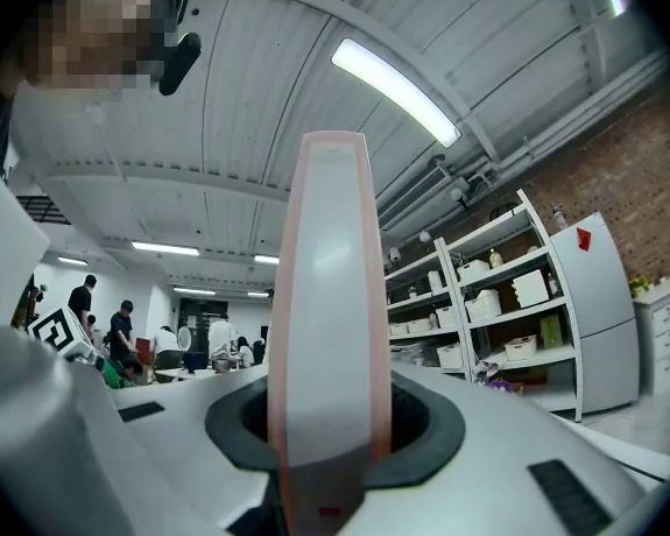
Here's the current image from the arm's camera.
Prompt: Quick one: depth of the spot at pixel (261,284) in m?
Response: Roughly 5.3 m.

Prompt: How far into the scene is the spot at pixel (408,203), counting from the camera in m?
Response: Roughly 2.3 m.

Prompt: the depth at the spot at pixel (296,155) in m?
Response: Roughly 1.8 m.

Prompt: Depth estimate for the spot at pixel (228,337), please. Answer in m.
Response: Roughly 3.2 m.

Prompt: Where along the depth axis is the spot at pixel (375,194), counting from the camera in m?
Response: Roughly 2.5 m.

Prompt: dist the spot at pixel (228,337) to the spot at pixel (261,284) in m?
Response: Roughly 2.3 m.

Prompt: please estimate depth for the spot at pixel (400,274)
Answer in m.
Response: Roughly 2.5 m.

